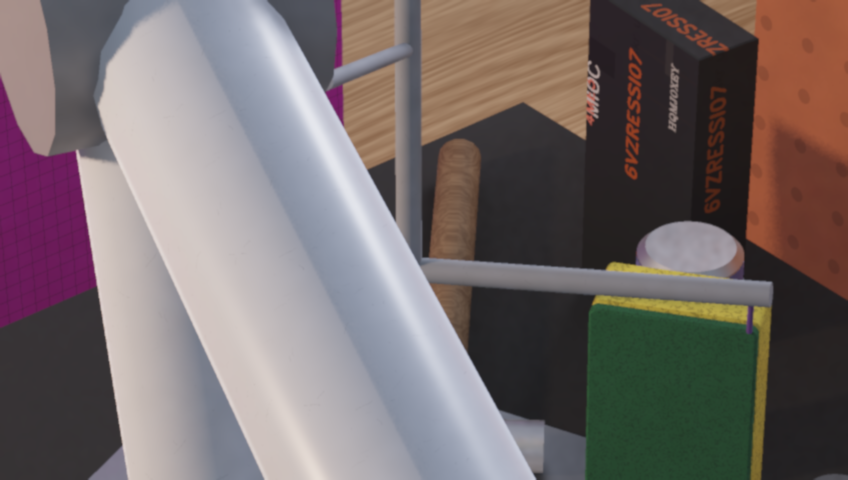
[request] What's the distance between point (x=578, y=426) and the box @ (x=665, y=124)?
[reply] 17 cm
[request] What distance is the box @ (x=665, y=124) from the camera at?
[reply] 166 cm
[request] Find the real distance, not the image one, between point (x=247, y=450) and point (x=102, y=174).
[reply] 11 cm
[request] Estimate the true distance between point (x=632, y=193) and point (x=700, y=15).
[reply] 11 cm
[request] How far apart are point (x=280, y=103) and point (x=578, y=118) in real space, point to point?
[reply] 210 cm
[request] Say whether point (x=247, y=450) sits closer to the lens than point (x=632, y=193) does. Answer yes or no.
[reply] yes
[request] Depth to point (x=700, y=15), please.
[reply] 166 cm
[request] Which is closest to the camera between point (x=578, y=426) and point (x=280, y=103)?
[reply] point (x=280, y=103)
